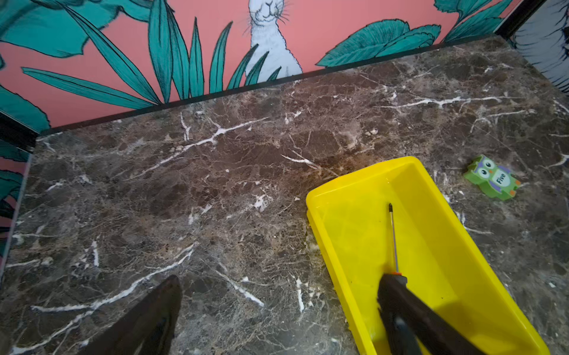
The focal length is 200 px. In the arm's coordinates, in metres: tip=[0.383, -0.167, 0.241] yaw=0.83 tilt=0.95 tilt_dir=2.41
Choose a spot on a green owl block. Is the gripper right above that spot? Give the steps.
Green owl block: at (492, 178)
Going straight down, the gripper lands at: (279, 285)
Gap right in the picture ~ 0.363 m
Gap up in the picture ~ 0.147 m
Picture right, in the arm's axes = (cos(yaw), sin(yaw)) = (cos(0.83), sin(0.83)) = (0.675, 0.738)
Picture up, in the arm's axes = (-sin(yaw), cos(yaw)) = (-0.738, 0.675)
Move = gap right * picture right + gap up * picture up = 0.363 * (0.675, 0.738) + 0.147 * (-0.738, 0.675) = (0.137, 0.367) m
Goal = tip + move = (0.383, -0.167) + (0.137, 0.367) = (0.520, 0.200) m
Length of the move = sqrt(0.137**2 + 0.367**2) = 0.392 m
Lined up (within 0.02 m)? 0.392 >= 0.02, so no
